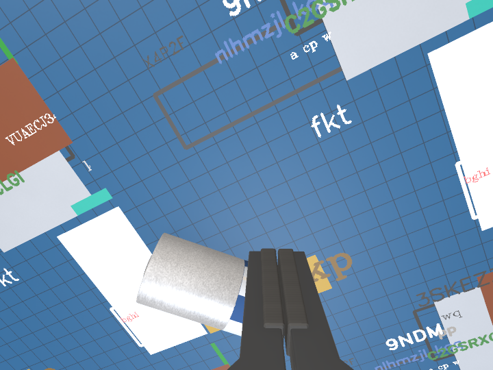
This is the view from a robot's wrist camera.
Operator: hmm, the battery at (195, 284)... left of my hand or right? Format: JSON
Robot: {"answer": "left"}
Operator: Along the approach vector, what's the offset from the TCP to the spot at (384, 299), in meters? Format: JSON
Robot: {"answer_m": 0.028}
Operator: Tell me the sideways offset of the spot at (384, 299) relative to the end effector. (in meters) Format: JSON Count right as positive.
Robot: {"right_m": 0.060}
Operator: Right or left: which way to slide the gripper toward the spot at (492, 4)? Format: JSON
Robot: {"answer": "right"}
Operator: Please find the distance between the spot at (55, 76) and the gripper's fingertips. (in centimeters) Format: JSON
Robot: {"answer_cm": 12.1}
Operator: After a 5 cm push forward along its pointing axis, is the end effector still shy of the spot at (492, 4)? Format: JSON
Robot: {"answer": false}
